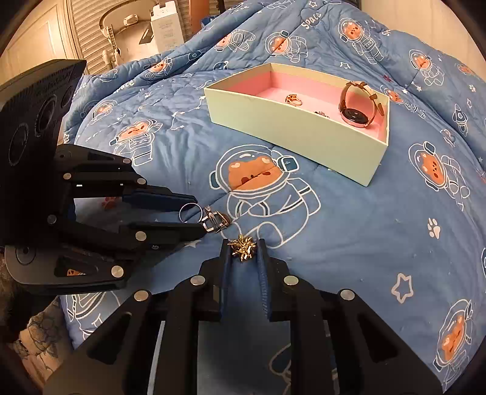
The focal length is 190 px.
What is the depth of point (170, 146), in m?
0.20
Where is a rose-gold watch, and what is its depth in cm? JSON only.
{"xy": [357, 118], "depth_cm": 19.9}
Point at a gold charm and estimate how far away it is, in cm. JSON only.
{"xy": [243, 247], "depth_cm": 11.7}
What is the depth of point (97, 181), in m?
0.11
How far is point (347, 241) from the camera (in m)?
0.11
